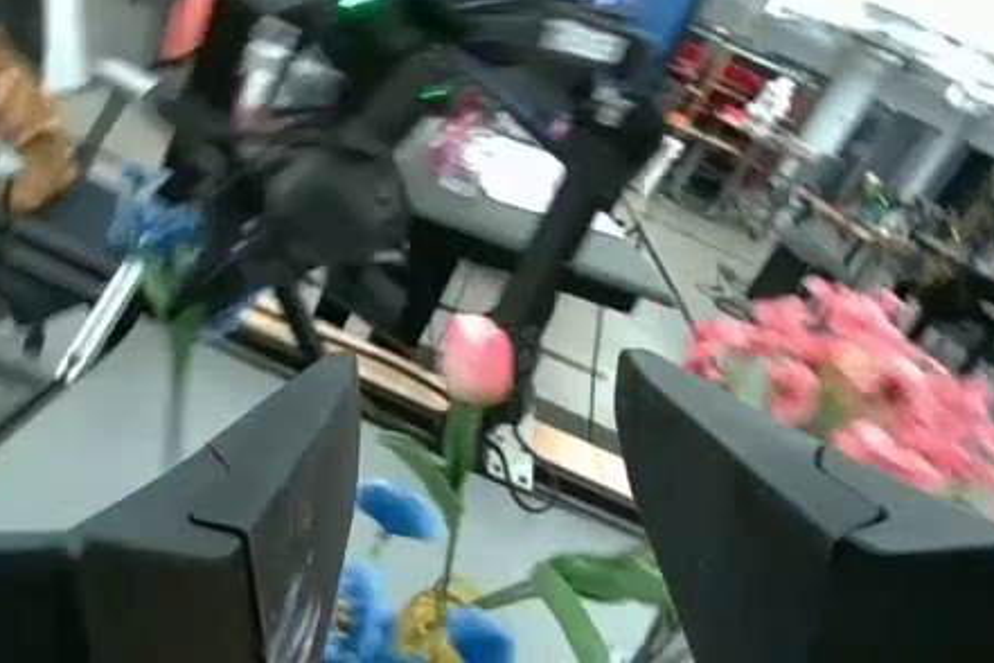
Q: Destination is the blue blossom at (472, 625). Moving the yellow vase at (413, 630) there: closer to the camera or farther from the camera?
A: Closer.
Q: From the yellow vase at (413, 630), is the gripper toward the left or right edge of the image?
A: Right.
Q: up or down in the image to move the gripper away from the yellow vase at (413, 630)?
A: Up.
